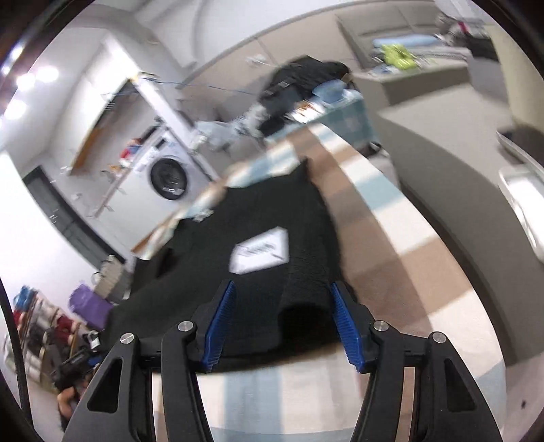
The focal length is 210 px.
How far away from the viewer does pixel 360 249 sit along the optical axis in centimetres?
19.0

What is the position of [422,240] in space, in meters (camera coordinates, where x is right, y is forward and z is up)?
(0.127, 0.156, -0.004)

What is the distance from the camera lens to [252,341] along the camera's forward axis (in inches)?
6.26

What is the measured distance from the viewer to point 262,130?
3.329 feet

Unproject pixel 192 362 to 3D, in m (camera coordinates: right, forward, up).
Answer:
(-0.032, 0.061, -0.047)

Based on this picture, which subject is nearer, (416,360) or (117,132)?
(416,360)

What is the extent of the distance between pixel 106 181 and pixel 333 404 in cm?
323.9

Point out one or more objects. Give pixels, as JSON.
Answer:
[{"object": "white label", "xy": [260, 252]}]

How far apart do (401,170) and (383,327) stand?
10.96 inches

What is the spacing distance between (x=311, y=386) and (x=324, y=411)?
25mm

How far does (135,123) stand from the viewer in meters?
1.81

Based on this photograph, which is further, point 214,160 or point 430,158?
point 214,160

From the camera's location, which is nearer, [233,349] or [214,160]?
[233,349]

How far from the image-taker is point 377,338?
69mm

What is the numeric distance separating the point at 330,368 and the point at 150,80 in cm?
224.6

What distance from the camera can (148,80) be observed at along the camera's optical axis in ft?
3.94

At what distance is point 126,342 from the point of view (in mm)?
59

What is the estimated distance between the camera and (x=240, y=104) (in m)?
1.93
